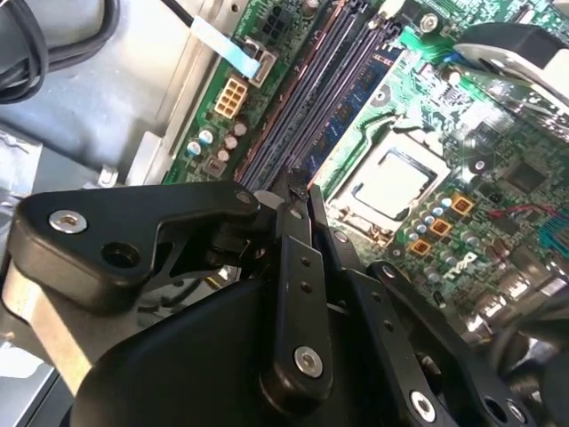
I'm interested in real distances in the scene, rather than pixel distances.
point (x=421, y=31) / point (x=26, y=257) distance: 18.5 centimetres.
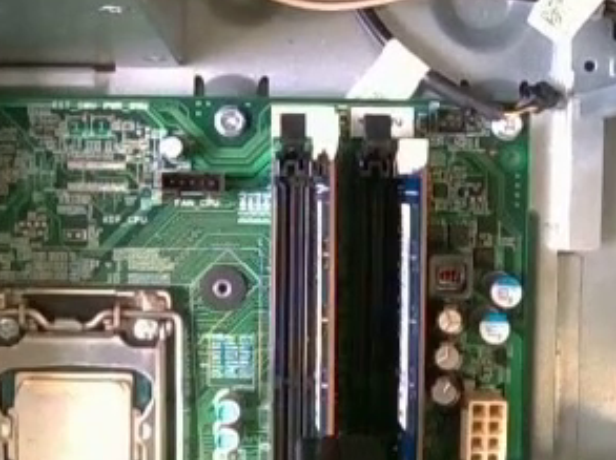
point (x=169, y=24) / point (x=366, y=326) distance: 8.6 centimetres.
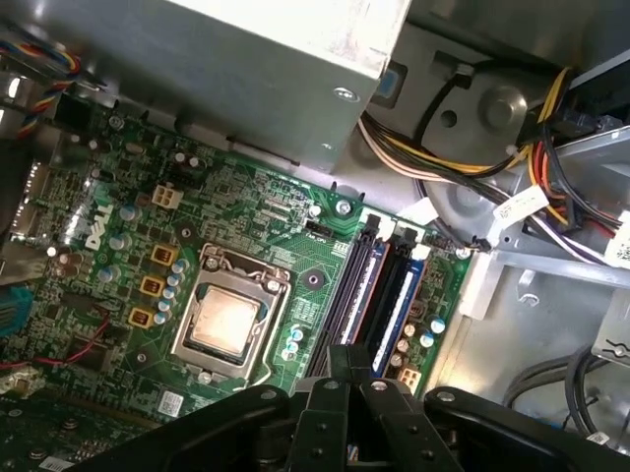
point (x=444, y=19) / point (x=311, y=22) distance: 17.3 centimetres.
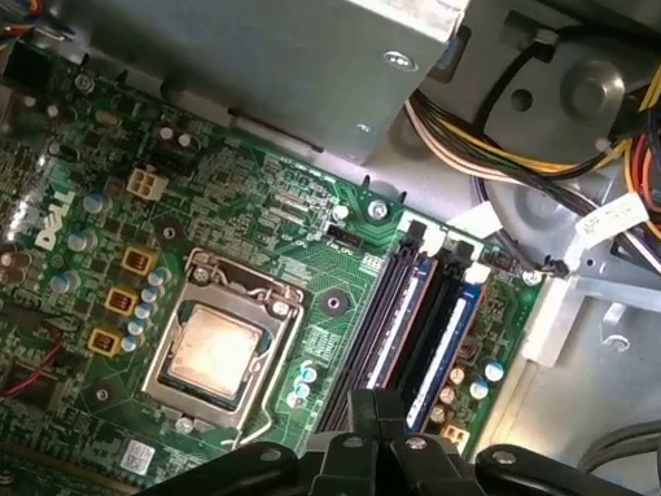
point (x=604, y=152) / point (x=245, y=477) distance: 18.1 centimetres.
